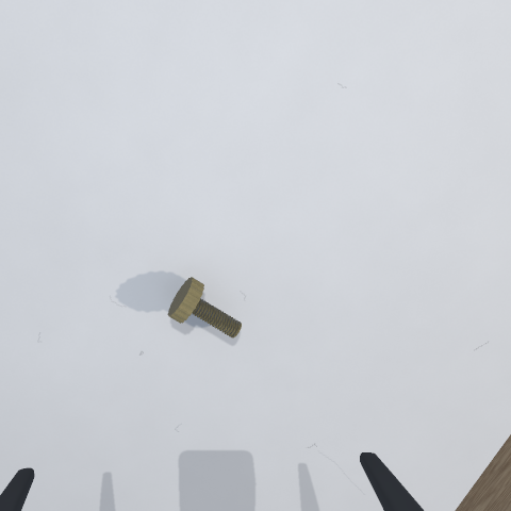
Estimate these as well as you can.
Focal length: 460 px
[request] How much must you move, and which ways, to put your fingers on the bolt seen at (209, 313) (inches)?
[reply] To get to the bolt seen at (209, 313): 0.3 inches right, 0.4 inches up and 3.1 inches forward.
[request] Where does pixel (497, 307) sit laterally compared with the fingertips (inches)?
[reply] Approximately 5.5 inches right.
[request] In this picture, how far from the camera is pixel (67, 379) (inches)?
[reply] Around 8.5 inches.
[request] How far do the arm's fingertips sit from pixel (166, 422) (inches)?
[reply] That's about 4.1 inches.
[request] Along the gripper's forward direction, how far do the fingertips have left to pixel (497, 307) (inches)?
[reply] I'd say 3.6 inches.
